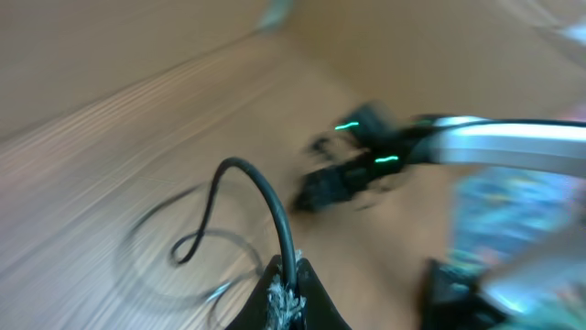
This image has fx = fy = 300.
1. Who's closer to the camera, point (447, 88) or point (157, 274)? Answer in JSON.
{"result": "point (157, 274)"}
2. Find the depth of point (417, 77). [centimetres] Answer in JSON.
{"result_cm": 86.0}
3. Please estimate how far point (447, 88) lies from point (67, 87). [centimetres] Answer in JSON.
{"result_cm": 89.4}
4. Which is nearer in depth, point (81, 71) or point (114, 217)? Answer in JSON.
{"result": "point (114, 217)"}
5. Estimate how far from the lens point (354, 260) is. [centimetres] Answer in JSON.
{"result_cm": 60.1}
6. Give the depth of point (67, 87) relative to the camera. [centimetres] Answer in JSON.
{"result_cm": 52.5}
